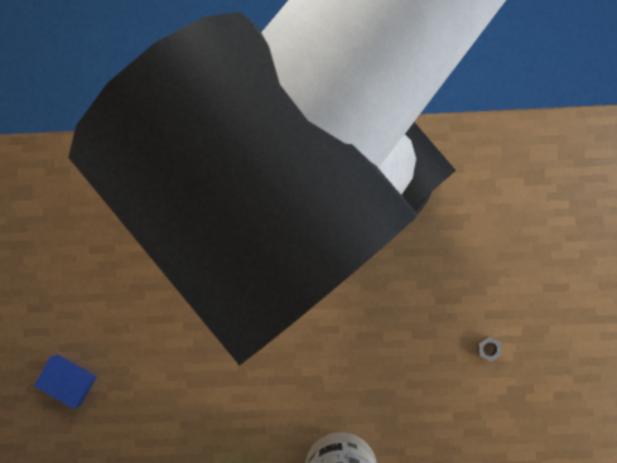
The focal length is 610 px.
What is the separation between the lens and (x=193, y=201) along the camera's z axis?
23.0 cm

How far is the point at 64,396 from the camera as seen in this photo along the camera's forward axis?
0.73 metres

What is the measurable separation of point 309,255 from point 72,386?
1.982 ft

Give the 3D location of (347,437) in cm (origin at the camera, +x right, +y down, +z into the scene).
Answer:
(4.6, 24.4, 71.4)

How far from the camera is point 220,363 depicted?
2.439 ft

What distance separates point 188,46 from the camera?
236mm

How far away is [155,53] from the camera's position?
0.761 ft

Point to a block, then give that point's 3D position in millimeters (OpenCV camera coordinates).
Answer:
(64, 381), at (-294, 181, 728)

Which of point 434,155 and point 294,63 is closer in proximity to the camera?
point 294,63

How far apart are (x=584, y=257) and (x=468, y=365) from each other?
0.630 feet

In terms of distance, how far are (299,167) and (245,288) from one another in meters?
0.05

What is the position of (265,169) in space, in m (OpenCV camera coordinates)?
(-0.016, -0.023, 0.228)

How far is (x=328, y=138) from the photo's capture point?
247 millimetres

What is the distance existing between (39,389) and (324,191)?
63.1cm

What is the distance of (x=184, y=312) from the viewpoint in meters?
0.75

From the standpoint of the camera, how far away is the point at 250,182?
0.23m
